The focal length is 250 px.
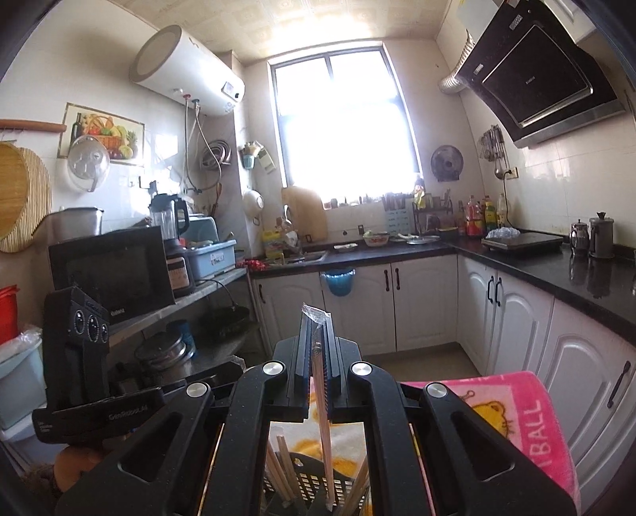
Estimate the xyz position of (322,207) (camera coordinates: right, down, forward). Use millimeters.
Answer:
(58, -421, 1905)

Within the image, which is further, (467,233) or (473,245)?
(467,233)

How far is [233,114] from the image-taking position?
158.6 cm

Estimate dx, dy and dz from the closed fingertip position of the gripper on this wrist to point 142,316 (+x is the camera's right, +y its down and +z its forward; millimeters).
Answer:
(-578, 150, 520)

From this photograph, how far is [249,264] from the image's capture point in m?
1.451

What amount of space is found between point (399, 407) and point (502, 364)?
1.132 meters

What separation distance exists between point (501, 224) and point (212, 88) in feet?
6.929

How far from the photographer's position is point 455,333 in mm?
1346

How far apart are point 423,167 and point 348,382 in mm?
1989

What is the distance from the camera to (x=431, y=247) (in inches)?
52.45

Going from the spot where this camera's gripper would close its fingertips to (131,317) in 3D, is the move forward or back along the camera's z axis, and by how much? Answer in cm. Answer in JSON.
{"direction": "forward", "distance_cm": 41.8}

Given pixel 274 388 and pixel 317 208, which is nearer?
pixel 274 388

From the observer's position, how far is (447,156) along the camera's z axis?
5.283ft

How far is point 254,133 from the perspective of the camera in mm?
1894

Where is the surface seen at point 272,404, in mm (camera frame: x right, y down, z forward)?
(-14, 45, 67)

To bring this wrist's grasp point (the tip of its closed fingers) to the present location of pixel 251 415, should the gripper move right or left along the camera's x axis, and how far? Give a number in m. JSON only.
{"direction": "left", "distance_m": 0.019}

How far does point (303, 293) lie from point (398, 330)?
633 millimetres

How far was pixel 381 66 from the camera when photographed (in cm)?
171.1

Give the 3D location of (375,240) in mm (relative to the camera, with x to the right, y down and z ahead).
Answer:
(418, -143, 1659)

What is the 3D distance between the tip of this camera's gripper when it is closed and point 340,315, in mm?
1350

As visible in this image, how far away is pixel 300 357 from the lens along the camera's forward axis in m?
0.088

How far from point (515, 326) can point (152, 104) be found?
87.87 inches

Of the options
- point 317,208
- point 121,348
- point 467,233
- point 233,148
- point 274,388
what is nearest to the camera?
point 274,388

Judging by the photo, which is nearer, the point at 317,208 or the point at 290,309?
the point at 290,309

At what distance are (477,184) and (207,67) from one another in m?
2.140

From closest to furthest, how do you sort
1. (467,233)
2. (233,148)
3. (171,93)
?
(171,93)
(467,233)
(233,148)

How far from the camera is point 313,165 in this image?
1955 millimetres
